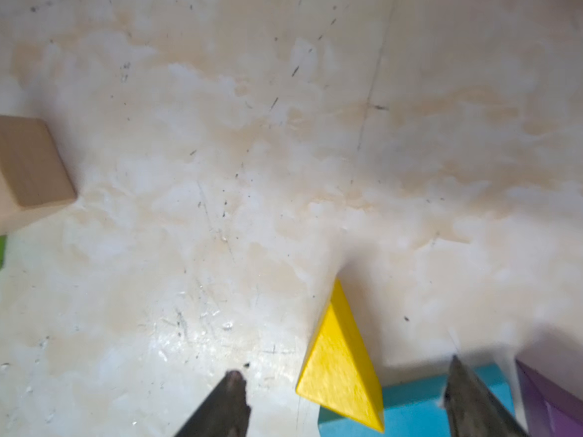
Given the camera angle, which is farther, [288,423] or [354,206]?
[288,423]

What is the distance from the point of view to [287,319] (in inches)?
6.87

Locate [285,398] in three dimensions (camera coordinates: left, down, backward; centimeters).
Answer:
(0.2, 8.7, -18.2)

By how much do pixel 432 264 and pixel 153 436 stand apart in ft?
0.565

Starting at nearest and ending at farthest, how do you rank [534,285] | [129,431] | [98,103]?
[534,285]
[98,103]
[129,431]

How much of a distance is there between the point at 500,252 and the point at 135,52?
0.643ft

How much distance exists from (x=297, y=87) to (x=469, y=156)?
0.086 meters

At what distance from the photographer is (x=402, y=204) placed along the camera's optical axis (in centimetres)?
15.3

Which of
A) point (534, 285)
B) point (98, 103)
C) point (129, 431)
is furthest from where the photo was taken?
point (129, 431)

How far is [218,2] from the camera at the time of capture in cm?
15.8

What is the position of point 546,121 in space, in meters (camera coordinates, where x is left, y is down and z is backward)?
(-0.116, -0.041, -0.133)

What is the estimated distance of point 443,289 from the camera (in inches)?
6.09

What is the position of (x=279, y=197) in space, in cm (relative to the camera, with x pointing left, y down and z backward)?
(0.5, -1.0, -16.6)

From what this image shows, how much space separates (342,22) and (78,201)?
0.154 meters

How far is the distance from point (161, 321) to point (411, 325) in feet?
0.419

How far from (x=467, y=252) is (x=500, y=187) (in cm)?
3.2

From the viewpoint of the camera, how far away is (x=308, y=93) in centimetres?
15.5

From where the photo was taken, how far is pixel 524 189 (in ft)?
0.458

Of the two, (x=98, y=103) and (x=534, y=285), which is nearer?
(x=534, y=285)

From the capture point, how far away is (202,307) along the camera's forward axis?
0.183 metres

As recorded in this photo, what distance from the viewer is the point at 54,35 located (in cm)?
17.8

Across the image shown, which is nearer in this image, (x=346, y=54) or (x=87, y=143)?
(x=346, y=54)

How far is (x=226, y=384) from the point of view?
3.66 inches
